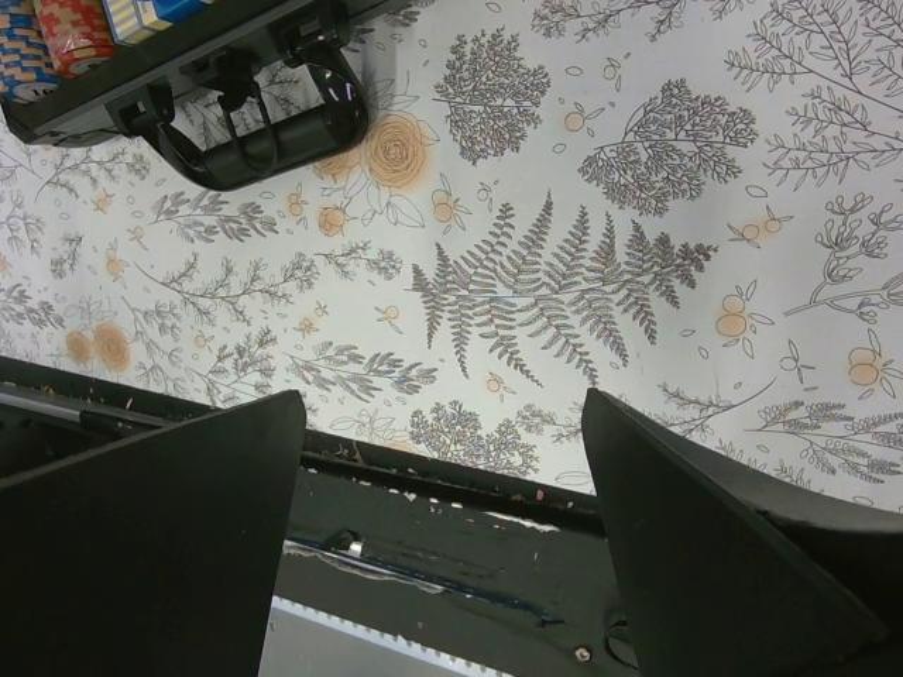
Is the poker chip at (74, 24) left or right of the robot hand?
Answer: left
What's the along-axis gap between the gripper tips and the poker chip at (74, 24) in mm?
Answer: 228 mm
